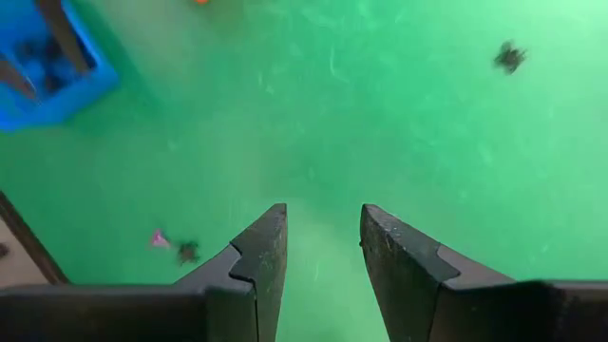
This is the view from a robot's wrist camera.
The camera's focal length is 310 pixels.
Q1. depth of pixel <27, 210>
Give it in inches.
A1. 13.7 inches

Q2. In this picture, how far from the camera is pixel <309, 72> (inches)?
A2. 13.5 inches

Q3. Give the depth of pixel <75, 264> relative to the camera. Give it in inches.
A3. 13.7 inches

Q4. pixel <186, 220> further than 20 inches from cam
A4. no

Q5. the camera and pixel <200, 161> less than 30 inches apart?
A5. yes

